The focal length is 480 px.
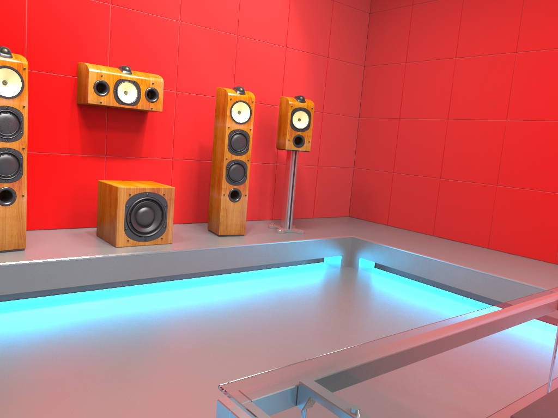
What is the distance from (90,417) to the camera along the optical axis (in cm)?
158

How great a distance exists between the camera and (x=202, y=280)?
3.18 m

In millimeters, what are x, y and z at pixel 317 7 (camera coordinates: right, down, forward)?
(340, -1784, 4271)

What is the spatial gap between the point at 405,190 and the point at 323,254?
121 cm

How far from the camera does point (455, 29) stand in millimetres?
3979

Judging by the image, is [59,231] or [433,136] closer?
[59,231]

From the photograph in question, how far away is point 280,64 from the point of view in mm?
4120

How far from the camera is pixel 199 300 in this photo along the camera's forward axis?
279 cm

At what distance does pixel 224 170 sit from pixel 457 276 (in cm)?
170

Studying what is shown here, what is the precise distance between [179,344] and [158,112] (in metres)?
1.91

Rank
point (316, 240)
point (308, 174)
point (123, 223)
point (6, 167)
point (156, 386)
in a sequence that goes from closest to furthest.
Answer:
point (156, 386)
point (6, 167)
point (123, 223)
point (316, 240)
point (308, 174)

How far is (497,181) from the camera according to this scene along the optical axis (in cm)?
374

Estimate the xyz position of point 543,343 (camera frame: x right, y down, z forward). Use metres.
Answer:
(0.37, 0.19, 0.68)

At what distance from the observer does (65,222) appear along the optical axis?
3.23m

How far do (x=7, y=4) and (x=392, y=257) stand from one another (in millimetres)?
2962

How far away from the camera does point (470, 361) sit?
60 centimetres

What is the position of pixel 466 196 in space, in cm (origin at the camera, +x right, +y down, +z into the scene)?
(153, -10, 394)

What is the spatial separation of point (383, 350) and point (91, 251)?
7.93 feet

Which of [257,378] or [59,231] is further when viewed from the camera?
[59,231]

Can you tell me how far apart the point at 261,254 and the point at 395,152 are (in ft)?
6.18

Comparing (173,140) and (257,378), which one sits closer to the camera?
(257,378)

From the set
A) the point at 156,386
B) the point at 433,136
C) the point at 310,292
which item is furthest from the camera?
the point at 433,136

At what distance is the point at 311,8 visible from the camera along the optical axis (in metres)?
4.23
